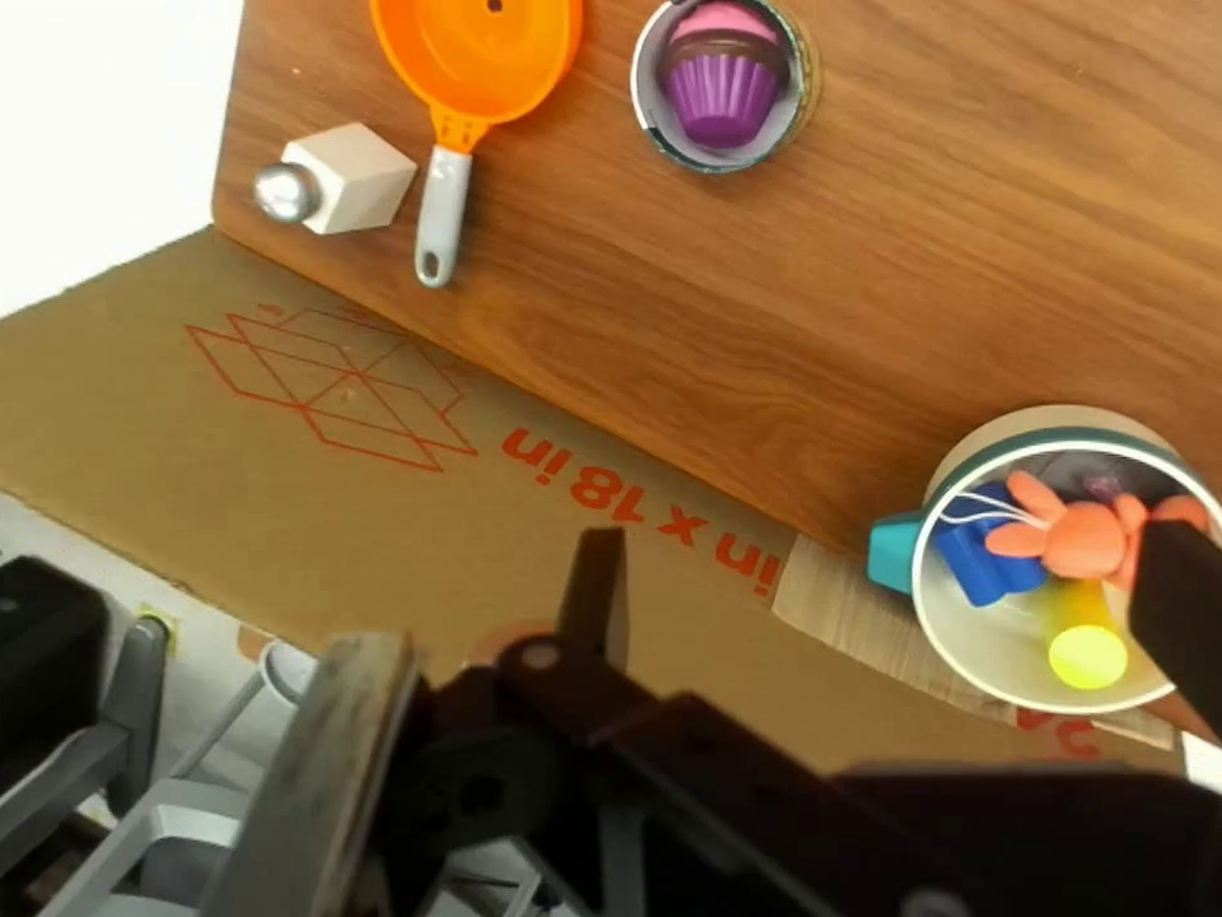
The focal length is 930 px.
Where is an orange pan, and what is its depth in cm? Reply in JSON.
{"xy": [481, 52], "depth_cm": 41.5}
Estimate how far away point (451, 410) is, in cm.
49.3
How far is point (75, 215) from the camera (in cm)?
138.7
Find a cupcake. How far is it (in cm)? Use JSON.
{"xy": [724, 61], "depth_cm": 34.8}
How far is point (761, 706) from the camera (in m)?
0.420
